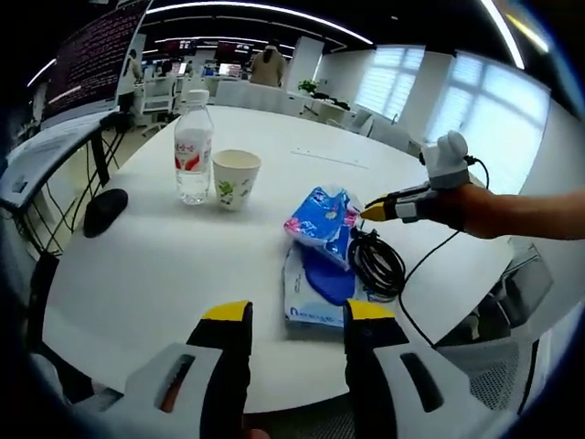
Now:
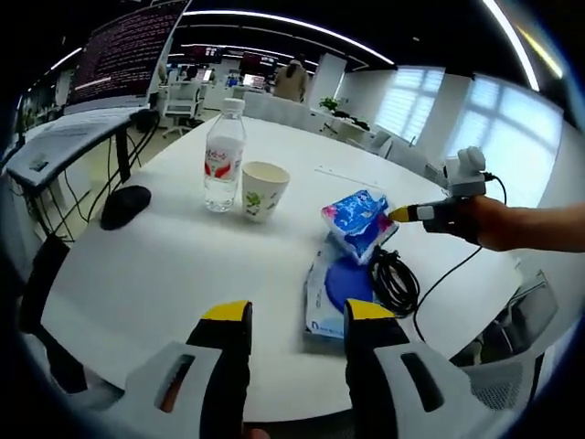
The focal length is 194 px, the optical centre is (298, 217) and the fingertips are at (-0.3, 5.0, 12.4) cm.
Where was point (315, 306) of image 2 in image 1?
[294, 292]
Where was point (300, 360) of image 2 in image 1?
[282, 348]
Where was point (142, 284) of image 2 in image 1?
[127, 287]
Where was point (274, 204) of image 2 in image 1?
[248, 190]
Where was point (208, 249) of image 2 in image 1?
[186, 243]
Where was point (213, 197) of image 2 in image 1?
[187, 190]
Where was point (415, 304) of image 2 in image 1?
[401, 283]
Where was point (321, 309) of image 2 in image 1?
[300, 294]
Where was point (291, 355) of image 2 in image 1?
[272, 343]
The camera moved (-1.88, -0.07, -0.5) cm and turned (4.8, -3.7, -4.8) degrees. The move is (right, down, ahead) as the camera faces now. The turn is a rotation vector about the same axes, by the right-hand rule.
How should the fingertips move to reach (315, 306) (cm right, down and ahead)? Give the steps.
Same point in image 1: (294, 292)
Lens distortion: too large to triangulate
Estimated depth ~ 20.2 cm
Right of the camera ~ 2.0 cm
Down from the camera ~ 10.1 cm
From the fingertips = (right, down, depth) - fingertips = (2.0, 10.1, 20.2) - (-0.3, 5.0, 12.4) = (2.3, 5.1, 7.8) cm
If I closed now, would that point be between the fingertips? no
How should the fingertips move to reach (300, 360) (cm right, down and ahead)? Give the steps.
Same point in image 1: (282, 348)
Lens distortion: too large to triangulate
Estimated depth ~ 15.6 cm
Right of the camera ~ 0.2 cm
Down from the camera ~ 14.4 cm
From the fingertips = (right, down, depth) - fingertips = (0.2, 14.4, 15.6) - (-0.3, 5.0, 12.4) = (0.5, 9.4, 3.2) cm
If I closed now, would that point be between the fingertips? no
